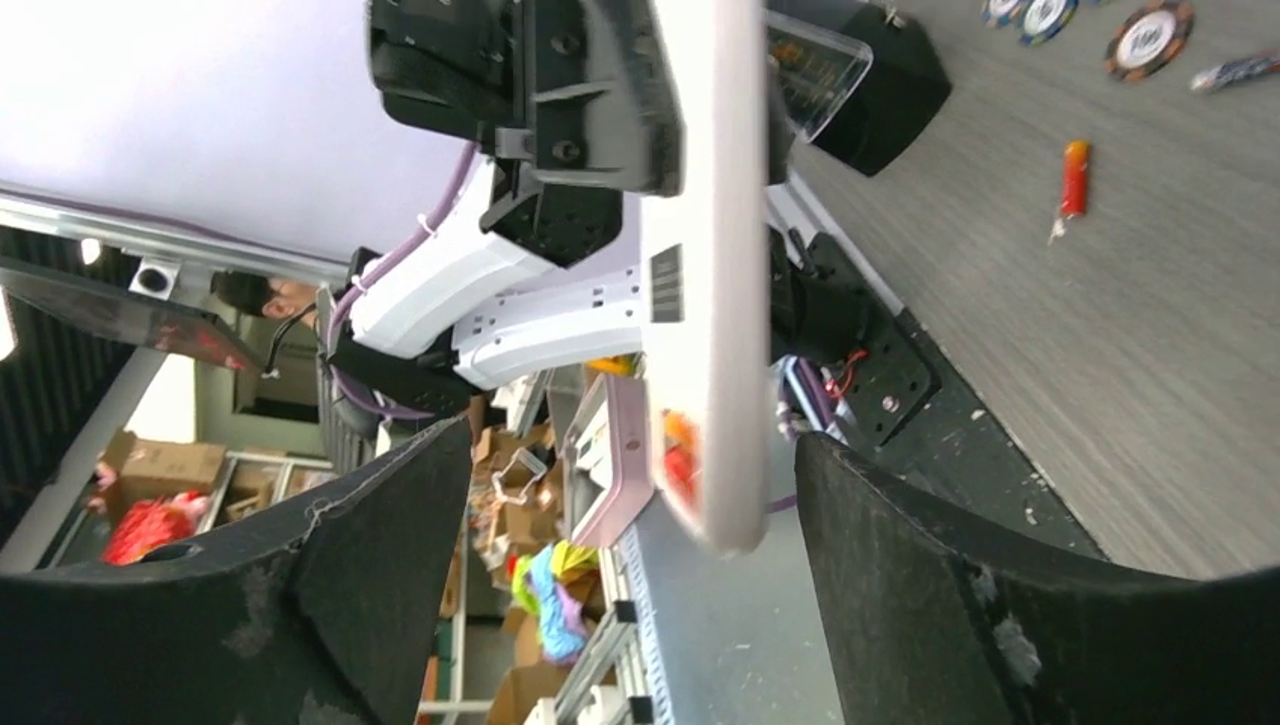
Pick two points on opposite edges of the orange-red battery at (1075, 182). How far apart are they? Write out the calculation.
Real span ≈ 4.2 cm
Opposite edges: (1072, 216), (1079, 141)
Apparent span = √((1079 - 1072)² + (216 - 141)²) = 75 px
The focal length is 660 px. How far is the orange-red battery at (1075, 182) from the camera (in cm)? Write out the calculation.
Distance from the camera = focal length × real span / apparent span = 660 × 4.2 / 75 = 37.0 cm
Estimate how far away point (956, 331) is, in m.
0.42
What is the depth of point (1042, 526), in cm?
34.6
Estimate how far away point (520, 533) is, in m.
3.43
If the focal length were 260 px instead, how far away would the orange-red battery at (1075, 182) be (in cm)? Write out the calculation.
Distance from the camera = focal length × real span / apparent span = 260 × 4.2 / 75 = 14.6 cm
